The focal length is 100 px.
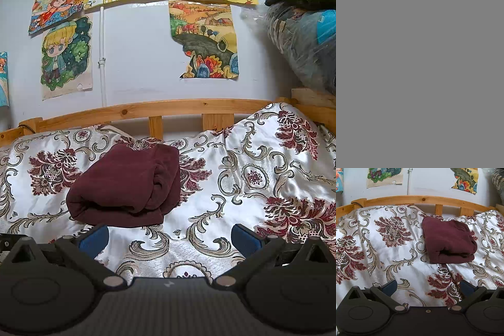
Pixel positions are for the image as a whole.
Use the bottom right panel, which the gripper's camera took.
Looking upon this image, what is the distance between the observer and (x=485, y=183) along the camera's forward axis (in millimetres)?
536

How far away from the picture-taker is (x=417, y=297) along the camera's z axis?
187 millimetres

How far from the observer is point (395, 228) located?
1.248ft

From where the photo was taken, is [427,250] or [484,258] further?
[484,258]

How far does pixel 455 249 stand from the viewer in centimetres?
27.9

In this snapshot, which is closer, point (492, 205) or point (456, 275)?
point (456, 275)

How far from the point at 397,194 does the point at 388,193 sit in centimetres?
6.1

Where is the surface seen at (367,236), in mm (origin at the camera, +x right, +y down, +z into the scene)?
(-163, -50, 268)

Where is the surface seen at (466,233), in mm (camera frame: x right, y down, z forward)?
(173, -71, 332)

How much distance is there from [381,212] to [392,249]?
216mm

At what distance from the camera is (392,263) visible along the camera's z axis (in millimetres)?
261

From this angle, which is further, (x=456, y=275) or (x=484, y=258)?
(x=484, y=258)

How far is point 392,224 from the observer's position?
38.8cm

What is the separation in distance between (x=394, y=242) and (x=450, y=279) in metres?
0.222

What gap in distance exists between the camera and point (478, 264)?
0.305 metres

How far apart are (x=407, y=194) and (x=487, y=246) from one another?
58.2 centimetres

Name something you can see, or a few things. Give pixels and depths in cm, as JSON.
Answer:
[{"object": "maroon garment", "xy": [447, 241], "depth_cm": 27.8}, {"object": "wooden bed rail", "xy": [422, 200], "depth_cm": 54.7}, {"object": "floral bedspread", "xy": [381, 250], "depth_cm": 27.5}]

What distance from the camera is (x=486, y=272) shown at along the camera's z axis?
25.2 cm
